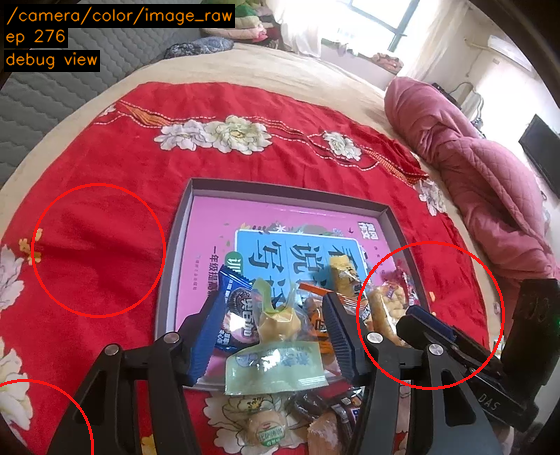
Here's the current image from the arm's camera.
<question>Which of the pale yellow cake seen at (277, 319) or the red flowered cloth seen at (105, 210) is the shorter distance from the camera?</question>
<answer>the pale yellow cake</answer>
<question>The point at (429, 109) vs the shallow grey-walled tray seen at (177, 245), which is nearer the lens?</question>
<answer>the shallow grey-walled tray seen at (177, 245)</answer>
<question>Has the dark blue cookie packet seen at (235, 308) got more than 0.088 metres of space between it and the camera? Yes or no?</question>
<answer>yes</answer>
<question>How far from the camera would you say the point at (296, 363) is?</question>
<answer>0.152 metres</answer>
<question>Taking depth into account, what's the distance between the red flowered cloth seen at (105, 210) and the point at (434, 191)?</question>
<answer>0.661 metres</answer>
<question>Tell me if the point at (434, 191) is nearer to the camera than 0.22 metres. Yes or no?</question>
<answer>no</answer>
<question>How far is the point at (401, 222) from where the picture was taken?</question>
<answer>0.341 metres</answer>
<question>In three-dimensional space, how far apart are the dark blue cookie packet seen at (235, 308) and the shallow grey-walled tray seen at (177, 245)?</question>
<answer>0.090 metres</answer>
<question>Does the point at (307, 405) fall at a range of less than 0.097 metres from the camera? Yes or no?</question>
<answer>no</answer>
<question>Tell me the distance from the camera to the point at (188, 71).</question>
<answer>0.517 metres</answer>
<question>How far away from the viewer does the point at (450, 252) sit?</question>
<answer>0.354 metres</answer>
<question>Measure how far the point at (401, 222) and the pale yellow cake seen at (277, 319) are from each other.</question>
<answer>0.308 metres</answer>
